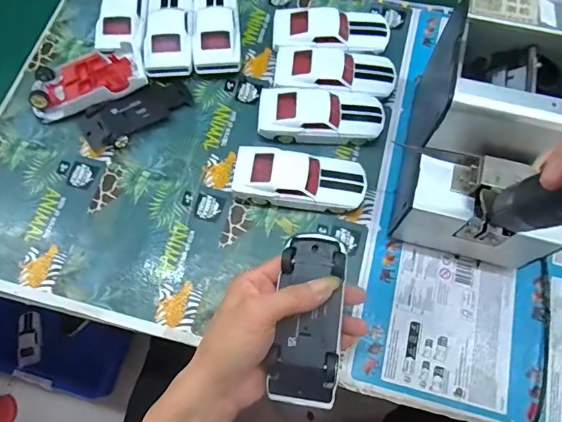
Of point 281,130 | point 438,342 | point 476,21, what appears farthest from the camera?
point 281,130

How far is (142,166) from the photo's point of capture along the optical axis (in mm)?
445

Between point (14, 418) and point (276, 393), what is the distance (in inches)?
41.38

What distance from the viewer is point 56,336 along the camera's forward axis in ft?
3.481

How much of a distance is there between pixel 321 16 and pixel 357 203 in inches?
8.63

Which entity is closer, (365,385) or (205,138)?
(365,385)

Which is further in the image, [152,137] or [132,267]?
[152,137]

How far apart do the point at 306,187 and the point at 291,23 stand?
7.93 inches

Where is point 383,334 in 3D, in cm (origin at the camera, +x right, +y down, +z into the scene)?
(9.4, 11.3, 38.4)

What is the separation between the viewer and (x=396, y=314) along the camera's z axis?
15.36 inches

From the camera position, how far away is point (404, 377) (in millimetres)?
369

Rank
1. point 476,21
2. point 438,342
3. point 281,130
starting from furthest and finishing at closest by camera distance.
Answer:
1. point 281,130
2. point 438,342
3. point 476,21

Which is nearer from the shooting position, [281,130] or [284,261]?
[284,261]

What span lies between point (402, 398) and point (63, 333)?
3.206ft

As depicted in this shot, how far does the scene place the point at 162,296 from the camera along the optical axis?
15.50 inches

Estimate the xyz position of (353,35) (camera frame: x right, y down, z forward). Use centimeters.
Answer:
(8.1, -19.7, 48.0)

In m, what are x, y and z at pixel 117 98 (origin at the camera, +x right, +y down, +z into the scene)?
(-0.176, -0.121, 0.452)

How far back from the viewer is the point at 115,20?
0.475m

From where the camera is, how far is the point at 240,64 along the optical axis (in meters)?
0.476

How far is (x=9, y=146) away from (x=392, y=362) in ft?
1.483

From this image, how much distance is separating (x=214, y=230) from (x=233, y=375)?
158 millimetres

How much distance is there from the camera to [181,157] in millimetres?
448

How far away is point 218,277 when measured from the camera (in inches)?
15.85
